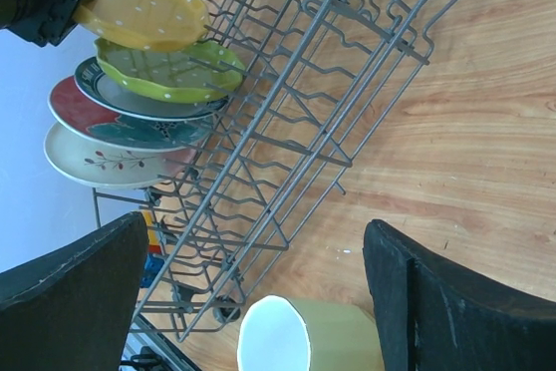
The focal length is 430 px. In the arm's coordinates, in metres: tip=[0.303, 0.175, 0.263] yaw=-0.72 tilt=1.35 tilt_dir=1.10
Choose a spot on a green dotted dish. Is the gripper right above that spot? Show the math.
Green dotted dish: pixel (167, 77)
Where the gripper would land: (525, 279)
Gap right in the picture ≈ -0.301 m
Gap up in the picture ≈ 0.255 m
Picture right, in the arm's axes = (cos(yaw), sin(yaw)) = (cos(-0.72), sin(-0.72)) = (0.752, -0.659)
Picture up, in the arm's axes = (-sin(yaw), cos(yaw)) = (0.659, 0.752)
Move = gap right · picture right + gap up · picture up = -0.301 · (0.752, -0.659) + 0.255 · (0.659, 0.752) = (-0.058, 0.390) m
Goal = tip + move = (0.303, 0.175) + (-0.058, 0.390) = (0.245, 0.565) m
Length of the move = √((-0.058)² + 0.390²) = 0.394 m
Lined up (within 0.02 m)? 0.394 ≥ 0.02, so no
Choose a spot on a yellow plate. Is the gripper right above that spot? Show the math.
Yellow plate: pixel (146, 14)
Where the gripper would land: (525, 279)
Gap right in the picture ≈ -0.271 m
Gap up in the picture ≈ 0.303 m
Picture right, in the arm's axes = (cos(yaw), sin(yaw)) = (cos(-0.72), sin(-0.72)) = (0.752, -0.659)
Picture up, in the arm's axes = (-sin(yaw), cos(yaw)) = (0.659, 0.752)
Move = gap right · picture right + gap up · picture up = -0.271 · (0.752, -0.659) + 0.303 · (0.659, 0.752) = (-0.004, 0.406) m
Goal = tip + move = (0.303, 0.175) + (-0.004, 0.406) = (0.299, 0.581) m
Length of the move = √((-0.004)² + 0.406²) = 0.406 m
Lined up (within 0.02 m)? 0.406 ≥ 0.02, so no
